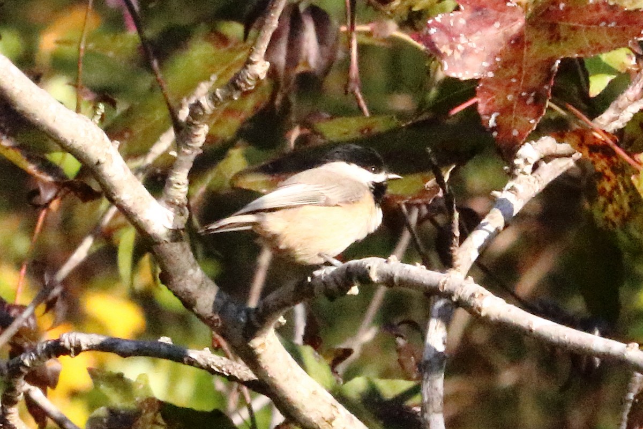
Q1. If you stretched a string from the chickadee near x=318, y=206 straight to the thin twig near x=131, y=350, how long would it be?
A1. approximately 16.4 centimeters

Q2. Range to the small twig near x=376, y=300?
A2. approximately 75.7 centimeters

Q3. Estimate the actual length of the chickadee near x=318, y=206.
A3. approximately 11.7 centimeters

Q4. 9 centimeters of clearance, enough for the chickadee near x=318, y=206? Reply YES or NO.
A4. YES

